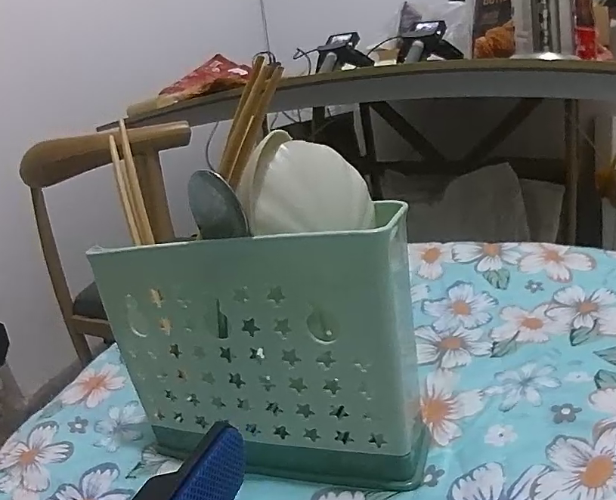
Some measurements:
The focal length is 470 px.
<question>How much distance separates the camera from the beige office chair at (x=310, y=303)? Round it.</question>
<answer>Not found.</answer>
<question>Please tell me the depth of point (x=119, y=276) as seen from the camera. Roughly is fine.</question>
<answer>Approximately 248 mm.</answer>
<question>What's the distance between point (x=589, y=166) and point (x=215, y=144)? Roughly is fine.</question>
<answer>Approximately 1492 mm.</answer>
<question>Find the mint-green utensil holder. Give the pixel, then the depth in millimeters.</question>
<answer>(x=270, y=347), 222 mm</answer>
